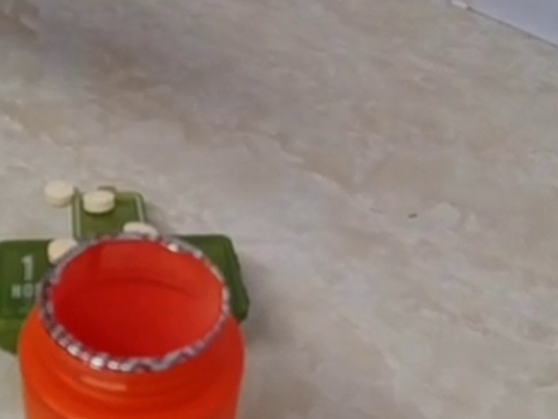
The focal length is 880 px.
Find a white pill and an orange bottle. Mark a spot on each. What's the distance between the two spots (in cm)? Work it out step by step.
White pill: pixel (57, 193), depth: about 35.8 cm
Orange bottle: pixel (138, 313), depth: about 20.9 cm
Difference across the image: about 7.1 cm
Depth difference = 35.8 - 20.9 = 14.9 cm
Distance = sqrt(difference across the image^2 + depth difference^2) = sqrt(7.1^2 + 14.9^2) = 16.5 cm
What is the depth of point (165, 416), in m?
0.19
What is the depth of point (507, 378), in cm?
32.6
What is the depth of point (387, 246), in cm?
37.1
